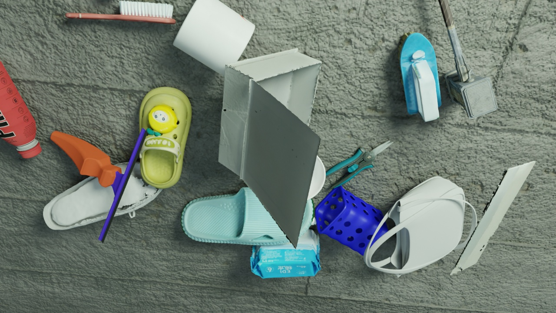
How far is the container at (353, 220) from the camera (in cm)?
79.8
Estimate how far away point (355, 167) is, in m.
0.756
